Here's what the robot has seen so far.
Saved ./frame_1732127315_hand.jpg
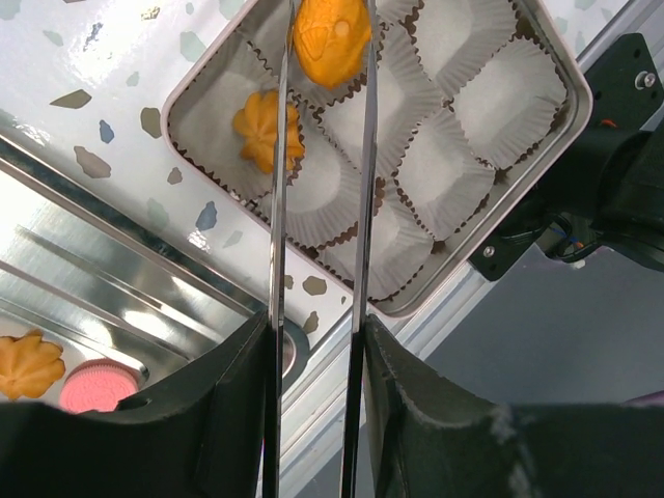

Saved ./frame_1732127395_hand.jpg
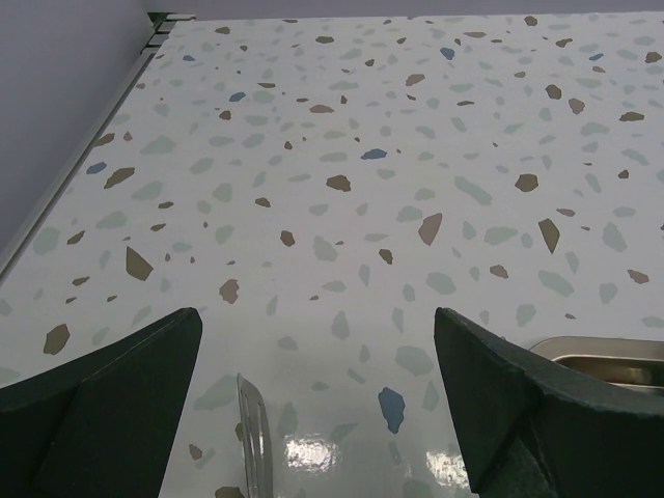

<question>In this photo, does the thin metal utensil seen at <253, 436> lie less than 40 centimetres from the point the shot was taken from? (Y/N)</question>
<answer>Y.</answer>
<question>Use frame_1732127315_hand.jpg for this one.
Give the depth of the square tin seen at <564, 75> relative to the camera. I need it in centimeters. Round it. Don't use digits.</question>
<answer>Twenty-four centimetres.</answer>
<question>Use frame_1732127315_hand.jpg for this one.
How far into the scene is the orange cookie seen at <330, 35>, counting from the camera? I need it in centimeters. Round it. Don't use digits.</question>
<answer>Eighteen centimetres.</answer>
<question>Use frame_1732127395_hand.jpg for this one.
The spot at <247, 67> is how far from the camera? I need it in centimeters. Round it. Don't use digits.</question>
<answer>Thirty-nine centimetres.</answer>
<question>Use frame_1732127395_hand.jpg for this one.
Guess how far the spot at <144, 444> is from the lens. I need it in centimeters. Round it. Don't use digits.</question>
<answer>Ten centimetres.</answer>
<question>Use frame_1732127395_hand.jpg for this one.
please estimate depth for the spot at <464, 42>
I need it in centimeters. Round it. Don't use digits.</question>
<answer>Thirty-eight centimetres.</answer>
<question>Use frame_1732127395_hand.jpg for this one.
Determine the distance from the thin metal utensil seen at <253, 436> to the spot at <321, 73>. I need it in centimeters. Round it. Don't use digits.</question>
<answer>Thirty-one centimetres.</answer>
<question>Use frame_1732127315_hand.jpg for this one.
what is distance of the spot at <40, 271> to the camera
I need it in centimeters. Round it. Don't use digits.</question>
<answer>Twenty-three centimetres.</answer>
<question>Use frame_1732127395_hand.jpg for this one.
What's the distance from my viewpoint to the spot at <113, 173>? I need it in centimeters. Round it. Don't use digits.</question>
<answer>Thirty-one centimetres.</answer>
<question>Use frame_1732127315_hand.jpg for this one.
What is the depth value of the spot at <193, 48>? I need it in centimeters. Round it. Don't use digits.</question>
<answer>Twenty-one centimetres.</answer>
